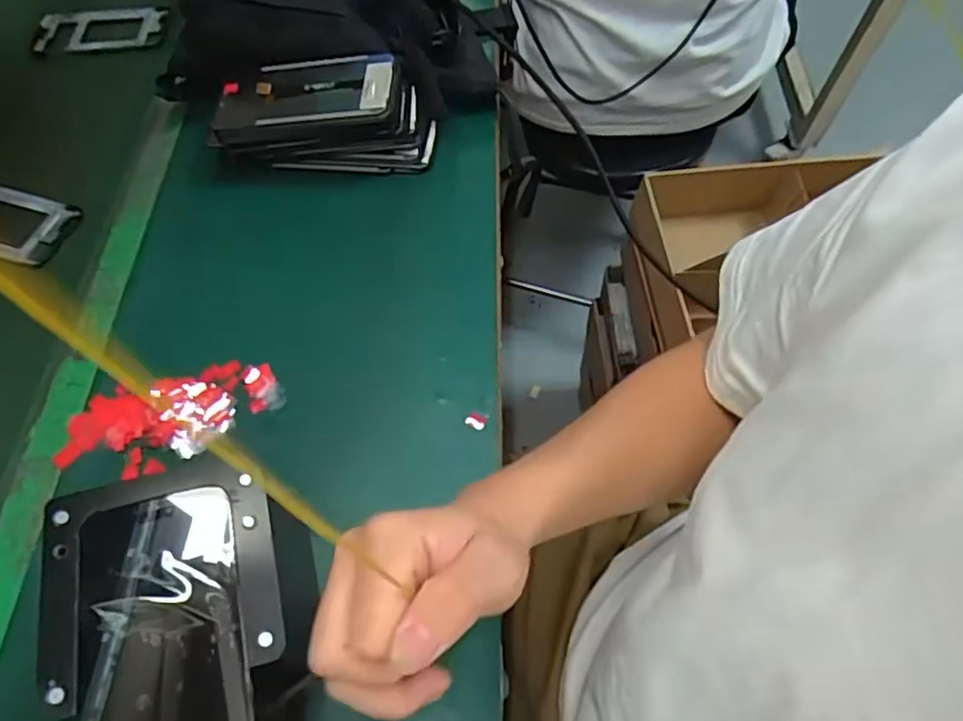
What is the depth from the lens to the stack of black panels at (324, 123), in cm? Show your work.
Opposite edges: (211, 120), (436, 120)
Physical size parallel to the image plane ≈ 19.7 cm
Size in the image = 436 - 211 = 225 px
Focal length ≈ 620 px
Distance from the camera = focal length * physical size / size in the image = 620 * 19.7 / 225 = 54.3 cm
